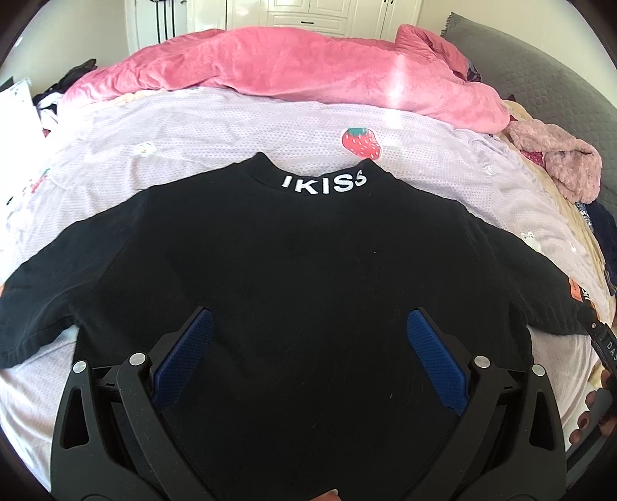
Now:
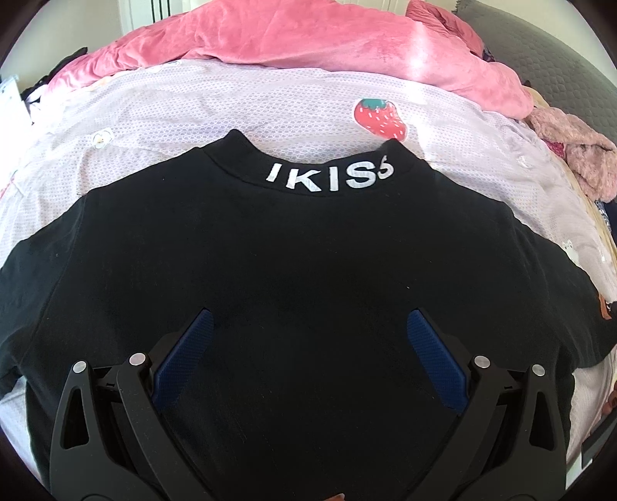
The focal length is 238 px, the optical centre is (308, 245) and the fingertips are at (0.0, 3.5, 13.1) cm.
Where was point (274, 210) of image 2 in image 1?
[288, 205]
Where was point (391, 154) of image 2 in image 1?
[365, 169]
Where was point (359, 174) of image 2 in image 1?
[342, 182]
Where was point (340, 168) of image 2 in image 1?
[329, 179]
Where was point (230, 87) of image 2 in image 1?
[248, 117]
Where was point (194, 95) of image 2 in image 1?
[221, 121]
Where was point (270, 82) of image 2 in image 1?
[278, 113]
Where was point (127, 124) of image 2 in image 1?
[166, 140]
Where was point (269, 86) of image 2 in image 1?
[278, 117]
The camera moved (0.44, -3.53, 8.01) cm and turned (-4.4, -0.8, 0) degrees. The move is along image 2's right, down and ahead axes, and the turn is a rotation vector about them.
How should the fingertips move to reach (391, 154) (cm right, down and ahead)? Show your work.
In image 1: (365, 169)
Lens distortion: too large to triangulate
Estimated depth: about 16.7 cm
Right of the camera: about 6.5 cm
Down from the camera: about -7.1 cm
Offset = (right, down, depth) - fingertips = (6.5, -7.1, 16.7) - (0.0, 3.5, 13.1) = (6.5, -10.6, 3.6) cm
Between the fingers? no
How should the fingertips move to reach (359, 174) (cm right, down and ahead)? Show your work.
In image 1: (342, 182)
Lens distortion: small
With the camera's turn undone = (342, 182) rotated by (4.4, 0.8, 0) degrees = (346, 162)
Disparity in x = 346 - 359 = -13 px
Pixels from centre = 346 - 308 = 38 px
Depth = (focal length * move right - pixels from centre * move ahead) / disparity = (238 * 0.44 - 38 * 8.01) / (-13) = (104.72 - 304.38) / (-13) = -199.66 / (-13) = 15.4 cm
Right of the camera: about 3.5 cm
Down from the camera: about -4.8 cm
Offset = (right, down, depth) - fingertips = (3.5, -4.8, 15.4) - (0.0, 3.5, 13.1) = (3.5, -8.3, 2.3) cm
Between the fingers? no
